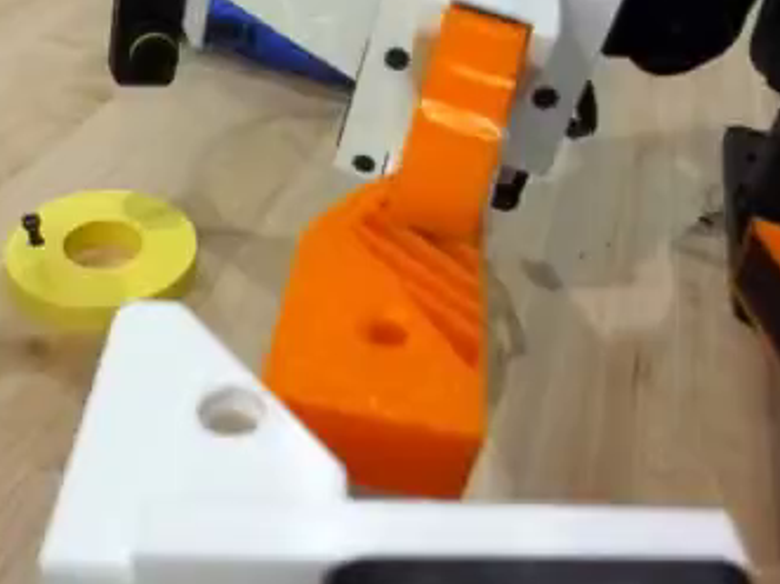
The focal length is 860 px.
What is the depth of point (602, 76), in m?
0.65
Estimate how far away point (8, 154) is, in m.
0.49
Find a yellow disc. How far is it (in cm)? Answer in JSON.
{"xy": [114, 260], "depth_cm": 42.2}
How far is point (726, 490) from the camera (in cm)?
34.9
